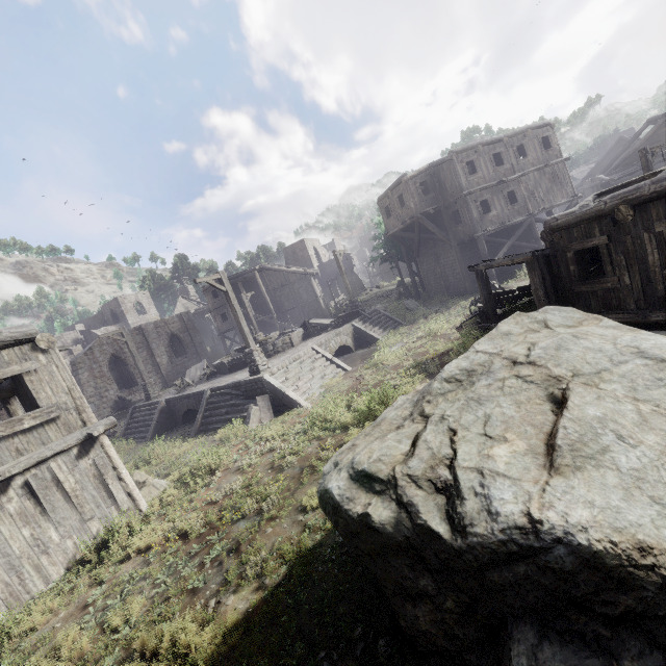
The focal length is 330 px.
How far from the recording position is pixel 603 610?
2566 millimetres

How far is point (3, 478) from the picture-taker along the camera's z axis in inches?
274

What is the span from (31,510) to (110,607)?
330 centimetres

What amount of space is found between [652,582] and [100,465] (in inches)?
411

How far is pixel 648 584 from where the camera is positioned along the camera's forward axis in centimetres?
249

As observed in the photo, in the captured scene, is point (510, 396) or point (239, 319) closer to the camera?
point (510, 396)

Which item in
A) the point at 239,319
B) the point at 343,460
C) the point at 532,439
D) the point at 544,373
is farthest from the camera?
the point at 239,319

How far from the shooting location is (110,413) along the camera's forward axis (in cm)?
3184

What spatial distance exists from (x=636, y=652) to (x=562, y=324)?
4.44 meters

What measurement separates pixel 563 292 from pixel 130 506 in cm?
1393

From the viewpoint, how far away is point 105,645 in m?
5.13

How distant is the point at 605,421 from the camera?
355cm

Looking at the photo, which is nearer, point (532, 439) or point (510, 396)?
point (532, 439)

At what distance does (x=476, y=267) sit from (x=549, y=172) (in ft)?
57.8

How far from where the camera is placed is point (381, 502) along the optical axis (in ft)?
11.3

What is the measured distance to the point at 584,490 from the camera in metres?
2.87

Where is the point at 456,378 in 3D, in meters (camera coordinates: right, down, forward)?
(1.77, 0.65, 4.77)

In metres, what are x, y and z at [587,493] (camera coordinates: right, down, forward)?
(2.17, 1.37, 2.85)

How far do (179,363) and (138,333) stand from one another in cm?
543

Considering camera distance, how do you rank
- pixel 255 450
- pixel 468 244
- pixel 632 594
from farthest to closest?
pixel 468 244 → pixel 255 450 → pixel 632 594

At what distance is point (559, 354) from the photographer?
4.69 meters

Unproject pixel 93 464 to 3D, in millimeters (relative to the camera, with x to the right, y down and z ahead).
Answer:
(-6095, 3345, 8461)

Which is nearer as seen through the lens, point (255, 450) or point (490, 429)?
point (490, 429)
